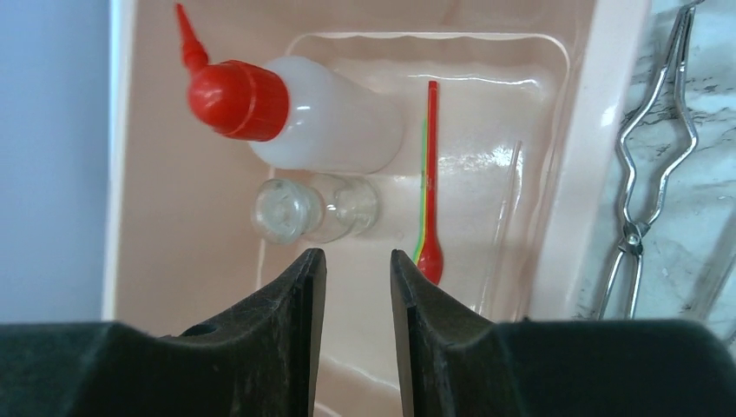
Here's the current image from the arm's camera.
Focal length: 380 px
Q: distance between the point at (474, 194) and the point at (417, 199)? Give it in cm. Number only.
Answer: 4.0
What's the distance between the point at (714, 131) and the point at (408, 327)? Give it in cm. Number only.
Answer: 21.4
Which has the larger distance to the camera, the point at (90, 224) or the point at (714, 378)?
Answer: point at (90, 224)
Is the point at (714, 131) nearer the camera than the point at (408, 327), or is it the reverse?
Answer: point at (408, 327)
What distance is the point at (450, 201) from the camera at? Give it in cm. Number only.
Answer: 25.5
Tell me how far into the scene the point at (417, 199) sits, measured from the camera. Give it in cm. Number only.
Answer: 26.8
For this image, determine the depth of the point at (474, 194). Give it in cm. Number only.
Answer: 24.7
